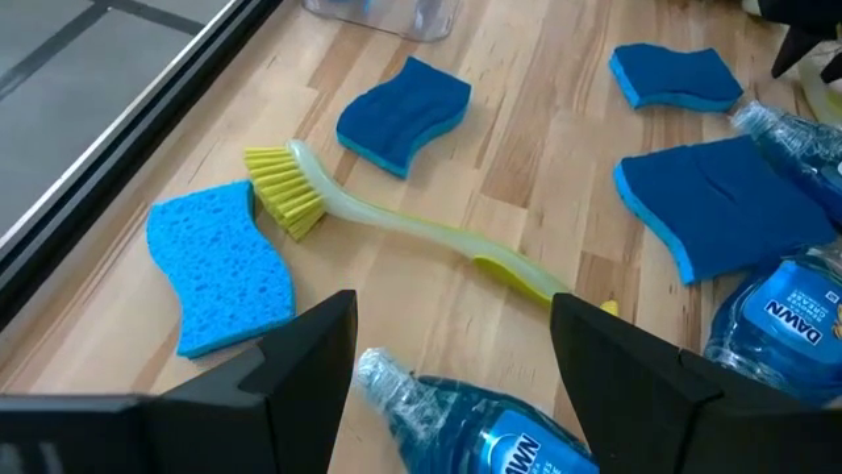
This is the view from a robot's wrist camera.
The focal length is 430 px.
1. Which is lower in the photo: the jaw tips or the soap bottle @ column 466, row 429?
The soap bottle @ column 466, row 429 is lower in the photo.
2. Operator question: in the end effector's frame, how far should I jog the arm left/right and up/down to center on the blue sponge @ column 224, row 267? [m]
It's 0.133 m to the left and 0.048 m down.
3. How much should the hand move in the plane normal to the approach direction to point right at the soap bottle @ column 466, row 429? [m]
The sideways and vertical offset from the gripper's axis to the soap bottle @ column 466, row 429 is 0.011 m to the right and 0.103 m down.
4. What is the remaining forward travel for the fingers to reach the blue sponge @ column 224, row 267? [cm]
14.3 cm from the fingertips.
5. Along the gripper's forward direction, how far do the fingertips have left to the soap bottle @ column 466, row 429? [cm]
Roughly 6.9 cm.
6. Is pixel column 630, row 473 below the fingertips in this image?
Yes.
